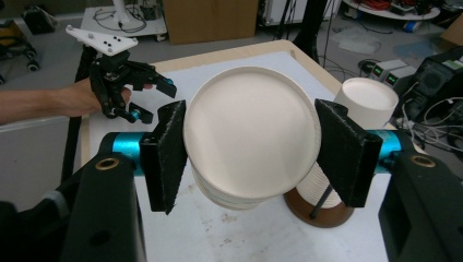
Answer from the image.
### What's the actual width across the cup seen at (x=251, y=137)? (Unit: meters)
About 0.055 m, judging by the image.

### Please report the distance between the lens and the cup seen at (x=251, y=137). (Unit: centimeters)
9.9 cm from the camera.

